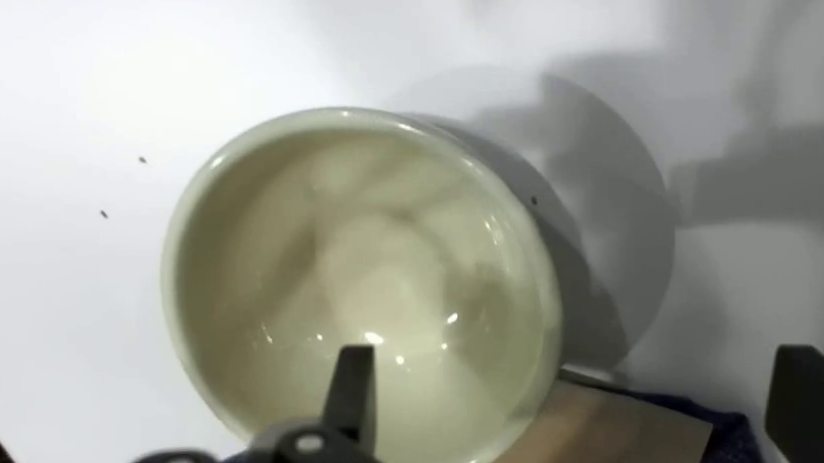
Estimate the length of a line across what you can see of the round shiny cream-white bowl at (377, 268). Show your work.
Physical size ≈ 12.4 cm
Opposite edges: (163, 243), (562, 330)
Size in the image = √((562 - 163)² + (330 - 243)²) = 408 px
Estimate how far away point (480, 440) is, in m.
0.24
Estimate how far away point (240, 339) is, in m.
0.25
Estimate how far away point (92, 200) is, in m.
0.30
